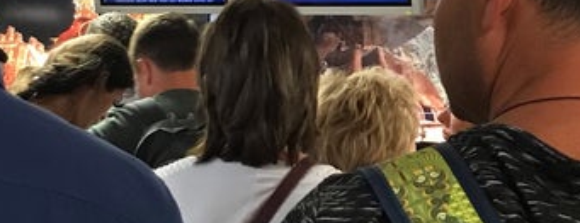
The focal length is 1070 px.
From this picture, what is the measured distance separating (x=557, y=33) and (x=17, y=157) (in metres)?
0.61

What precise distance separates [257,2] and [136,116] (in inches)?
45.6

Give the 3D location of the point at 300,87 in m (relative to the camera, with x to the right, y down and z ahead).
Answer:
(0.02, -0.05, 2.45)

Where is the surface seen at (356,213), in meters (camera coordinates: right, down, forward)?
(0.06, 0.10, 1.05)

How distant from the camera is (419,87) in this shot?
10569 mm

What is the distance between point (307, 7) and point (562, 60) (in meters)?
4.92

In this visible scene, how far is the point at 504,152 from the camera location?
1.06 metres

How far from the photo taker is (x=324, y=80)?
3.22m

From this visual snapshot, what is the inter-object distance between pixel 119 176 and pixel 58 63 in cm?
235

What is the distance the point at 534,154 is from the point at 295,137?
54.3 inches

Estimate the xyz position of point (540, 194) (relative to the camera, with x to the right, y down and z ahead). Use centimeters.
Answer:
(24, 8, 103)

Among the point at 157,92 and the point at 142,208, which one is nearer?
the point at 142,208

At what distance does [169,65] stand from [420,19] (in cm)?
727

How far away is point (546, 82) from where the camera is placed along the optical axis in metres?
1.15

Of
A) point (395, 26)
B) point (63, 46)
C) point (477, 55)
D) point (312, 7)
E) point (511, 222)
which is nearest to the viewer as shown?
point (511, 222)

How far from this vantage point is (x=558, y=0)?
116cm

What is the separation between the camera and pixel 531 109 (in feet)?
3.77

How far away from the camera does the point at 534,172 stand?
3.46 ft

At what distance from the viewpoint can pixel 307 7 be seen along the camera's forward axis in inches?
238

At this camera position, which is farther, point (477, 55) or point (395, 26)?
point (395, 26)

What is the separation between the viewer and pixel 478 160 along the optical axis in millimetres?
1062

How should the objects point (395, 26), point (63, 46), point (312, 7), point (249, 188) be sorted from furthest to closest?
point (395, 26) → point (312, 7) → point (63, 46) → point (249, 188)

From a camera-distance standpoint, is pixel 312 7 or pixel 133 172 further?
pixel 312 7
